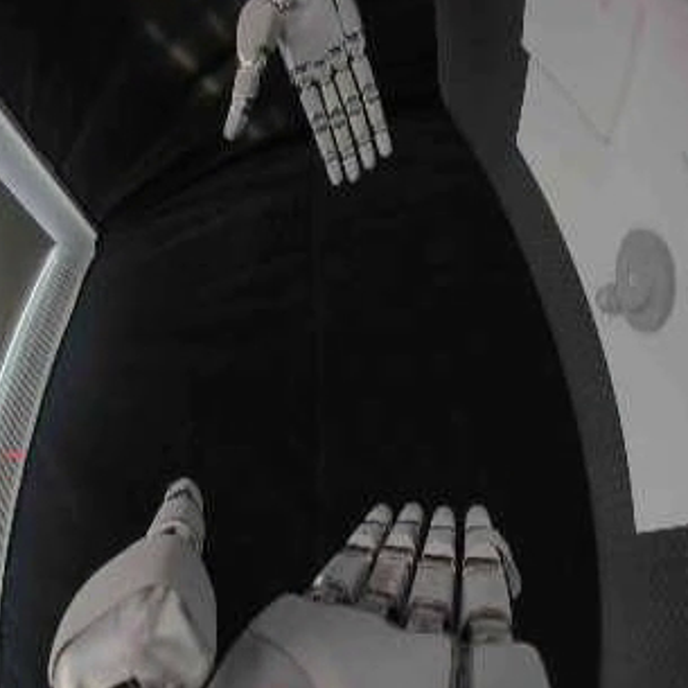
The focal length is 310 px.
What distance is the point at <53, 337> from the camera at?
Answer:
109.8 centimeters
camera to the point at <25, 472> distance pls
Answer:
86.7 centimeters
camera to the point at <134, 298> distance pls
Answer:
109.9 centimeters
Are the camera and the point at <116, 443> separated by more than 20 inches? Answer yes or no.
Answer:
yes
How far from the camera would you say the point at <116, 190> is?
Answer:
119.0 centimeters
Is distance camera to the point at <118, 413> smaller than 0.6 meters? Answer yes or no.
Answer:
no
